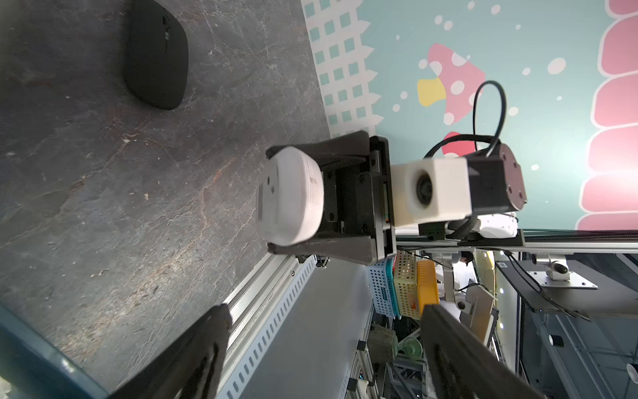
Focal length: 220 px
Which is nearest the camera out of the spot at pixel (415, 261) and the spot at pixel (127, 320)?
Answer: The spot at pixel (127, 320).
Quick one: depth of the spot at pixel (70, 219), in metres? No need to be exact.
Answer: Roughly 0.18 m.
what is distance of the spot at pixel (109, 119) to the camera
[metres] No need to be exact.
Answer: Roughly 0.21 m.
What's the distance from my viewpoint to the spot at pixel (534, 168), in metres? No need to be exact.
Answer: Roughly 0.59 m.
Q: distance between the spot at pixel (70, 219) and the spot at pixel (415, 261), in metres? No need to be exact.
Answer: Roughly 0.92 m.
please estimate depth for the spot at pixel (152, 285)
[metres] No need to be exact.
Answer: Roughly 0.23 m.
